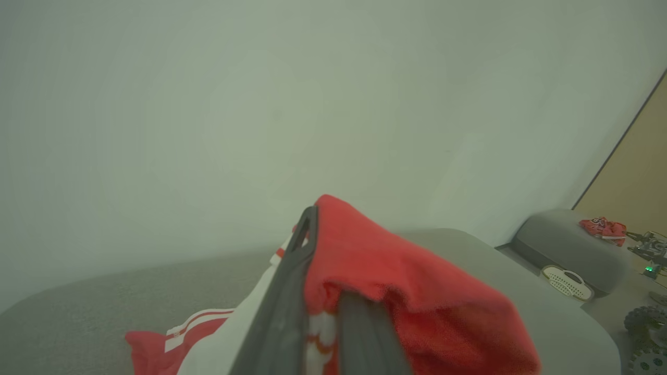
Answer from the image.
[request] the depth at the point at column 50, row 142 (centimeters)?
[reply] 26.1
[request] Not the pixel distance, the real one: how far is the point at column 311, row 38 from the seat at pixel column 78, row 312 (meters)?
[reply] 0.411
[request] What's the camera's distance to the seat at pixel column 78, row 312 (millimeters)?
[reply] 239
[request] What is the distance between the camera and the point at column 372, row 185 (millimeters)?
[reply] 523
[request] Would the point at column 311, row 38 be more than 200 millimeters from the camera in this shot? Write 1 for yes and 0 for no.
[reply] 1
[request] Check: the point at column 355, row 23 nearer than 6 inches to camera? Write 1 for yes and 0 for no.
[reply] 0
